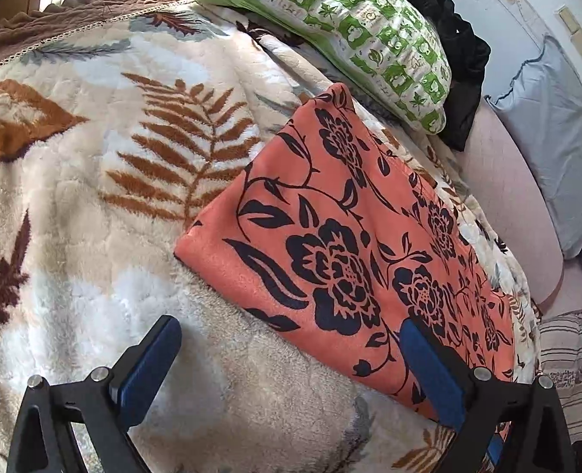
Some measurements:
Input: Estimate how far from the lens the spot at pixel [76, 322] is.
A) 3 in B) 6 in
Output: A) 3 in
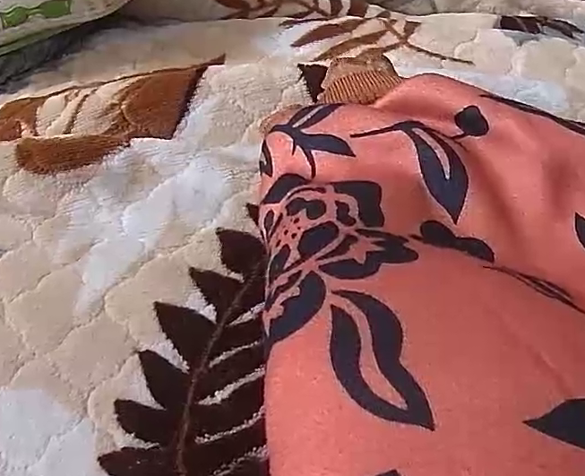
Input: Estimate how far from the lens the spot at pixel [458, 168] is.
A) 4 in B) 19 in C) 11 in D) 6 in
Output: D) 6 in
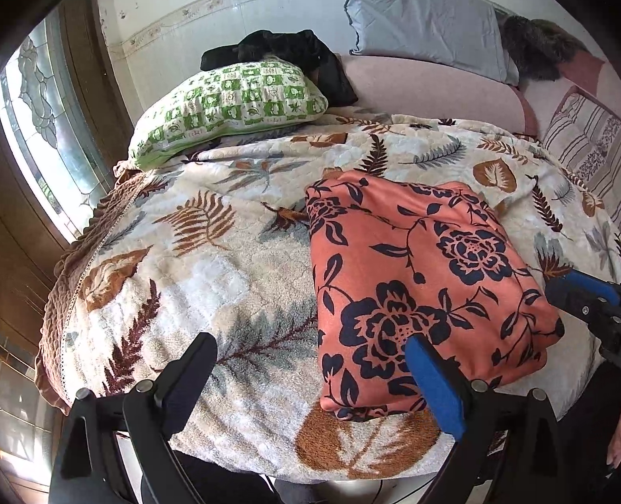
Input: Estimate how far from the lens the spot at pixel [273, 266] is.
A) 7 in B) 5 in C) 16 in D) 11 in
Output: D) 11 in
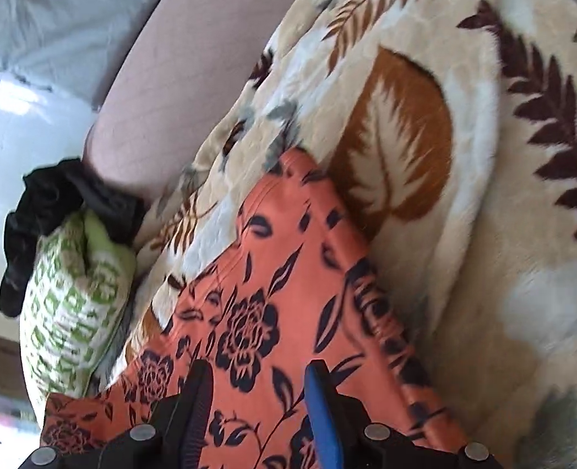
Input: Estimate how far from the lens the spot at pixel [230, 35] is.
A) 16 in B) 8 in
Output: A) 16 in
